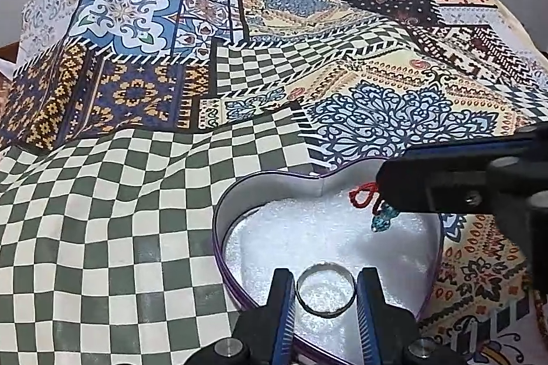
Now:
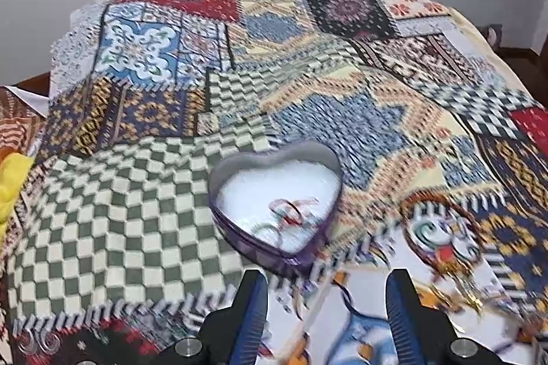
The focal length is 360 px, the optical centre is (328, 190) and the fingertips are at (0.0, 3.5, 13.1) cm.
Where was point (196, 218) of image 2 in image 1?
[193, 275]
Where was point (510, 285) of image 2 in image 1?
out of view
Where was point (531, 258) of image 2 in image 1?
out of view
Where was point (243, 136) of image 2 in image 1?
[267, 137]
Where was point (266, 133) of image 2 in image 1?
[302, 136]
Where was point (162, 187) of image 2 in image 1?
[140, 214]
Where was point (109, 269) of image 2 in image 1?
[57, 351]
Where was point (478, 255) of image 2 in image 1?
out of view
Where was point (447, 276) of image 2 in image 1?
out of view
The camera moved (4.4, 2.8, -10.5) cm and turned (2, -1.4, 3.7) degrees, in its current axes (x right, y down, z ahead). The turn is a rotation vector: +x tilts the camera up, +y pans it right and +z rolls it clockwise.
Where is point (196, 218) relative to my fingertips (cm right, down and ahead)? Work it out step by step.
In image 1: (193, 275)
Lens distortion: large, but it has little effect on this depth
With the camera's turn undone = (193, 275) rotated by (-2, 1.4, -3.7) degrees = (208, 296)
Disparity in y = 296 - 218 = 78 px
Pixels from centre = 296 - 190 = 106 px
Depth = (focal length · move down - pixels from centre · move ahead) / disparity = (360 · 2.8 - 106 · (-10.5)) / 78 = (1008 - (-1113)) / 78 = 2121 / 78 = 27.2 cm
Right of the camera ≈ -10.5 cm
Down from the camera ≈ 2.3 cm
From the fingertips = (right, down, depth) - fingertips = (-10.5, 2.3, 27.2) - (0.0, 3.5, 13.1) = (-10.5, -1.2, 14.1) cm
Between the fingers? no
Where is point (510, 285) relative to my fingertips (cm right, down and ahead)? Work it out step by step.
In image 1: out of view, so can't triangulate
Estimated depth ≈ 19.7 cm
Right of the camera ≈ 11.3 cm
Down from the camera ≈ 6.0 cm
From the fingertips = (right, down, depth) - fingertips = (11.3, 6.0, 19.7) - (0.0, 3.5, 13.1) = (11.3, 2.5, 6.6) cm
Between the fingers? no
